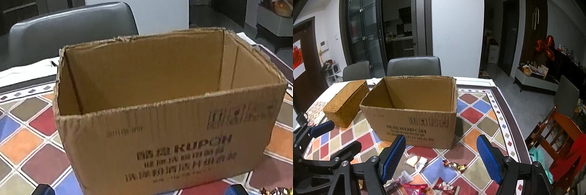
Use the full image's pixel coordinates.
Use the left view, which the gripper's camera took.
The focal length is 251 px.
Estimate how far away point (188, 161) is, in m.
0.264
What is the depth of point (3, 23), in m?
2.817
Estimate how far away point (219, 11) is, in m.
3.078
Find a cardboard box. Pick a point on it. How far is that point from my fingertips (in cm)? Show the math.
Where the fingertips would meet: at (139, 185), depth ≈ 13.1 cm
Cardboard box: at (167, 145), depth ≈ 24.0 cm
Ahead = object depth - fingertip depth = 24.0 - 13.1 = 10.9 cm
Right of the fingertips ≈ 2.7 cm
Down from the fingertips ≈ -1.1 cm
Distance = sqrt(ahead^2 + right^2 + down^2) = sqrt(10.9^2 + 2.7^2 + (-1.1)^2) = 11.3 cm
